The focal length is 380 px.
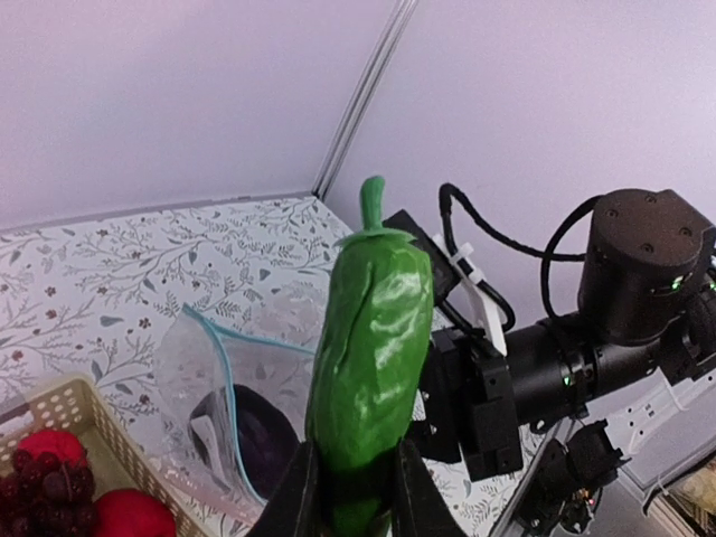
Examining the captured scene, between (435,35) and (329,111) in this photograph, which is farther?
(329,111)

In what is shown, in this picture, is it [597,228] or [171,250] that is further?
[171,250]

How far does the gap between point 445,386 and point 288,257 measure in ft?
1.661

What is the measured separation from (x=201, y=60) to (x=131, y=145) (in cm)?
17.6

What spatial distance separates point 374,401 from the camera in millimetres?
82

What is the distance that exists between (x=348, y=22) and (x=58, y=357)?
73.1 cm

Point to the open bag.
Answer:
(214,370)

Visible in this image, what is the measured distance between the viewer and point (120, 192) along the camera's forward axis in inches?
22.01

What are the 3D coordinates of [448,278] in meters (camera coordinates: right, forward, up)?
(0.049, 0.194, -0.007)

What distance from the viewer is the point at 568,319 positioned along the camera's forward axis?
198mm

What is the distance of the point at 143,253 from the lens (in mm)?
517

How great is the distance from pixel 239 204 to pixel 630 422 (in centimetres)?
74.8

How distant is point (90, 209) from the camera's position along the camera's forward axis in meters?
0.531

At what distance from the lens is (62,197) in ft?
1.566

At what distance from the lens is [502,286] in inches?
26.88

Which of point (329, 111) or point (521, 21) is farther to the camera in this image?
point (329, 111)

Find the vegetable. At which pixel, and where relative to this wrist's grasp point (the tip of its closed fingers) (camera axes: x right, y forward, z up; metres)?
[375,337], offset (0.004, -0.011, 0.036)

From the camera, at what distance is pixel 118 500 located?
213 millimetres

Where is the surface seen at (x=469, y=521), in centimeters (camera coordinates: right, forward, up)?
(14.4, 38.8, -32.3)
